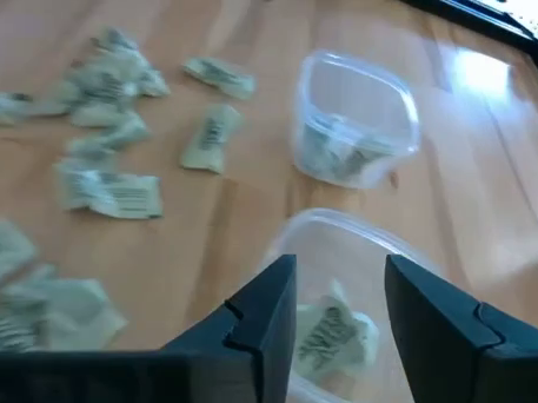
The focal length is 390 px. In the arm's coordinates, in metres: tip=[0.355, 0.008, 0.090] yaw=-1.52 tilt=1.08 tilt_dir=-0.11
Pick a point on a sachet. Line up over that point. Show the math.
Sachet: pixel (327, 334)
Going straight down, the gripper lands at: (275, 379)
Offset right in the picture ≈ 0.022 m
Offset up in the picture ≈ 0.019 m
Picture right, in the arm's axes = (cos(yaw), sin(yaw)) = (cos(-1.52), sin(-1.52)) = (0.051, -0.999)
Picture up, in the arm's axes = (-sin(yaw), cos(yaw)) = (0.999, 0.051)
Move = offset right * picture right + offset up * picture up = 0.022 * (0.051, -0.999) + 0.019 * (0.999, 0.051) = (0.020, -0.021) m
Target = tip + move = (0.355, 0.008) + (0.020, -0.021) = (0.375, -0.013) m
Distance to move = sqrt(0.020^2 + (-0.021)^2) = 0.029 m
Lined up before moving (within 0.02 m)? 0.029 >= 0.02, so no
